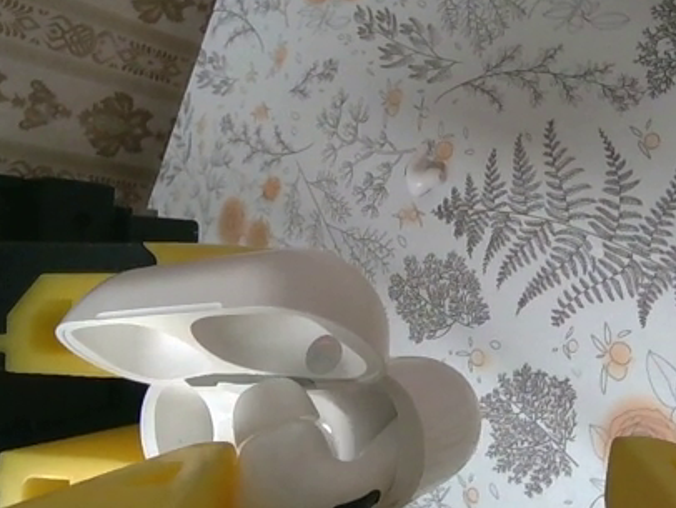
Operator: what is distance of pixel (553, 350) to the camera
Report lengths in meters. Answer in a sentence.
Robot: The camera is separated from pixel (553, 350) by 0.316m.
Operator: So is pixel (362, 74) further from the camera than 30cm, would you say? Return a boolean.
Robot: True
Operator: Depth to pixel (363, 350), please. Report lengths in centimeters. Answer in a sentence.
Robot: The camera sees pixel (363, 350) at a depth of 9.9cm.
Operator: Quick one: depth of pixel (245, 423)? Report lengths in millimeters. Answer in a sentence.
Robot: Seen from the camera, pixel (245, 423) lies at a depth of 101mm.
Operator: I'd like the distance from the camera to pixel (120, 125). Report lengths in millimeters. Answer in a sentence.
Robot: Pixel (120, 125) has a depth from the camera of 682mm.
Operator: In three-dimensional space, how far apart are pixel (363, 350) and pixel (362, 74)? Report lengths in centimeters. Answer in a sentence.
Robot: Pixel (362, 74) lies at a distance from pixel (363, 350) of about 36.8cm.
